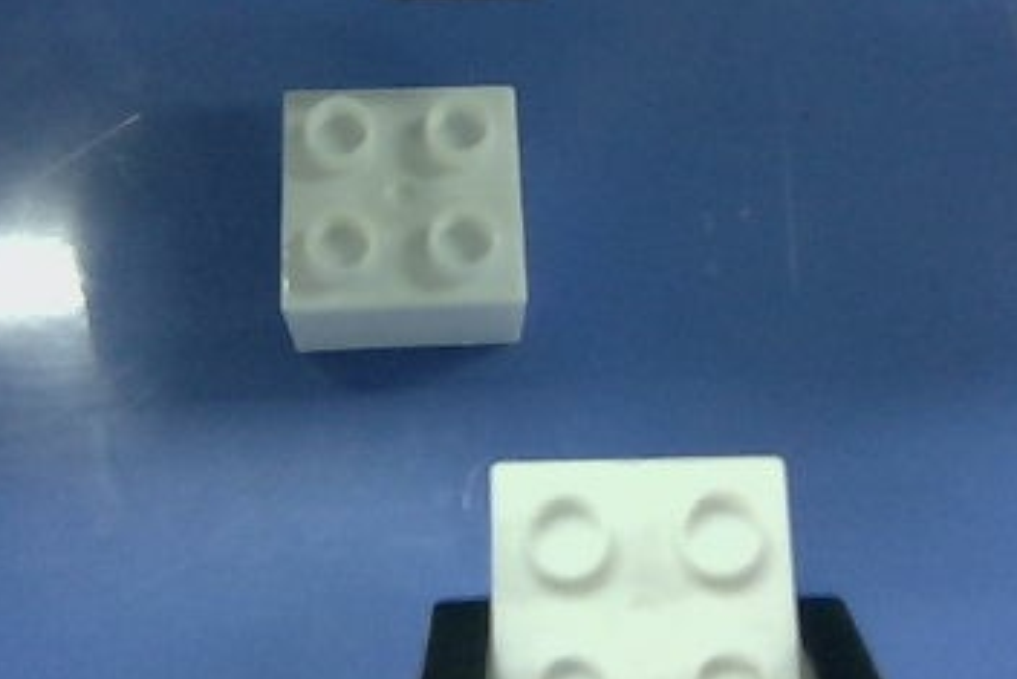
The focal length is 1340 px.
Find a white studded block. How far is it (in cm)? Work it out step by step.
Position in the image: (400, 177)
Edge pixels: (396, 90), (405, 344)
Apparent size = sqrt((405 - 396)^2 + (344 - 90)^2) = 254 px
Real size: about 3.5 cm
Depth = focal length * real size / apparent size = 1340 * 3.5 / 254 = 18.5 cm
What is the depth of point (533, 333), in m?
0.194
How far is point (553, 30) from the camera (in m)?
0.213
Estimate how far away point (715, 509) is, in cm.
14.2
